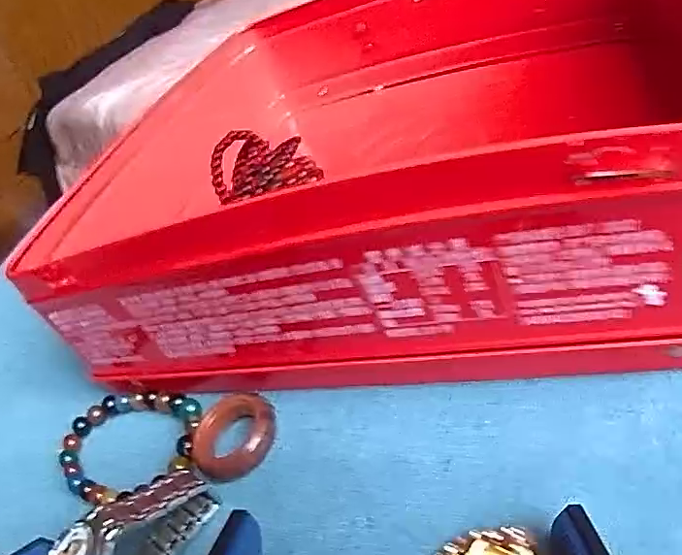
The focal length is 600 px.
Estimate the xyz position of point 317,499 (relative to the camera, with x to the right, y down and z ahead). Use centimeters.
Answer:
(-0.7, 5.7, 14.8)

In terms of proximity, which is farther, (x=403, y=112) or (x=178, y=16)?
(x=178, y=16)

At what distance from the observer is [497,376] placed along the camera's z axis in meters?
0.15

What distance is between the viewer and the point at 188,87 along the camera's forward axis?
0.973ft

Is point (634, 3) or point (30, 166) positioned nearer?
point (634, 3)

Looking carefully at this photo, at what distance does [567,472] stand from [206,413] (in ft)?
0.36

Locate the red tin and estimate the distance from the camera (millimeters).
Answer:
[406, 277], 136 millimeters

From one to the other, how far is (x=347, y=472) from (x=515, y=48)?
0.25m

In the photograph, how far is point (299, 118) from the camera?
36.5 cm

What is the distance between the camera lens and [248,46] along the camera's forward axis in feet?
1.12

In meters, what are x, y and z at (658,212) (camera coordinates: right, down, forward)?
(0.060, -0.014, 0.103)

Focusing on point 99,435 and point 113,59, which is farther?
point 113,59

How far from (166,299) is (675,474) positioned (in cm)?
14.1

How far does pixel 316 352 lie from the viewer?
165mm

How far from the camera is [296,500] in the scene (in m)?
0.15

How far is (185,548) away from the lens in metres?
0.15

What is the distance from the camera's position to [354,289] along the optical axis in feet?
0.47

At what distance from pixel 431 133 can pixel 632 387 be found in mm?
175
